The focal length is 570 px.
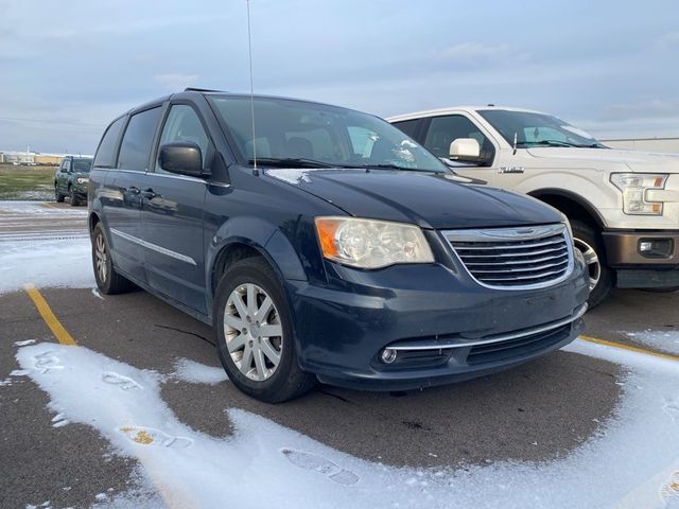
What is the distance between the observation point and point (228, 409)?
3.02 metres

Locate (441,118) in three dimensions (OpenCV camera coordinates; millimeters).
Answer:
(1142, -1520, 6355)

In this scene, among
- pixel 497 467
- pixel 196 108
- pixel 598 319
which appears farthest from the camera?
pixel 598 319

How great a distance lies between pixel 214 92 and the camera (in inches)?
162

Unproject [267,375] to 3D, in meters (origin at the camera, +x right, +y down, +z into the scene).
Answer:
(-0.38, 0.64, 3.01)

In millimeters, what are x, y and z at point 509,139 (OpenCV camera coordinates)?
(1683, -1138, 5633)

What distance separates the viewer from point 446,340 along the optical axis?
2.65m

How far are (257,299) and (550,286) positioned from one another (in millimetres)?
1542

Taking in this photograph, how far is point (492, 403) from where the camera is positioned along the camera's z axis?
3.15 metres

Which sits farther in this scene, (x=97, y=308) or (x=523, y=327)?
(x=97, y=308)

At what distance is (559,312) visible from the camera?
3.06m

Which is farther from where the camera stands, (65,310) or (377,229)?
(65,310)

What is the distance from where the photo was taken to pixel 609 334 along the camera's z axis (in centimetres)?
451

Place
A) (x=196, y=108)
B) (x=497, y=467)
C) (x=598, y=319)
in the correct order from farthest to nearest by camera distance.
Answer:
(x=598, y=319) > (x=196, y=108) > (x=497, y=467)

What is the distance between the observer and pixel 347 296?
102 inches

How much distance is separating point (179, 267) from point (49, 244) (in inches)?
251

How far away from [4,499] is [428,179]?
266cm

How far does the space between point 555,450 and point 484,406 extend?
511 mm

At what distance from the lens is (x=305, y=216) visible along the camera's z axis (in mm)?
2770

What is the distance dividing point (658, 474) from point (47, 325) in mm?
4286

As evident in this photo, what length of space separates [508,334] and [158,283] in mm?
2610

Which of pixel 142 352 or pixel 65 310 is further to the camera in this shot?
pixel 65 310

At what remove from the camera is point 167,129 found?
433 centimetres
